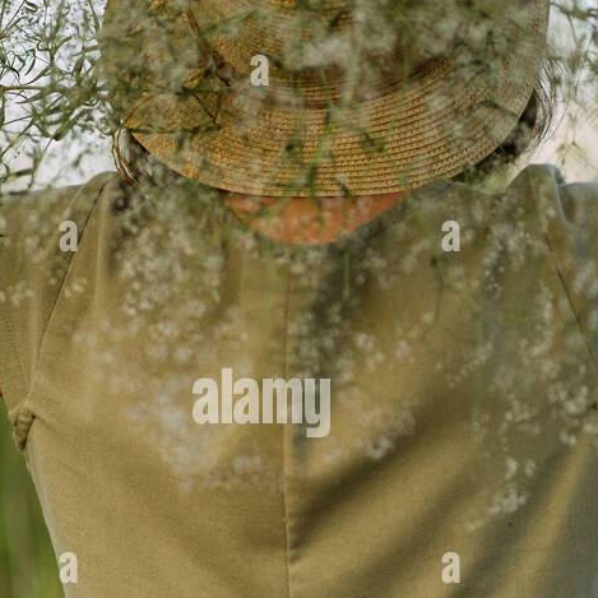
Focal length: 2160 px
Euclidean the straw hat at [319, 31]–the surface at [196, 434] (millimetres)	263
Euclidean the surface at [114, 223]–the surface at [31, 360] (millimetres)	100
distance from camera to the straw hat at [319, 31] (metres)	1.138
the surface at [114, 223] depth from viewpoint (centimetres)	127.7
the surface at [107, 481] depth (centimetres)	131.9
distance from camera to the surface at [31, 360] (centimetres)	130.9
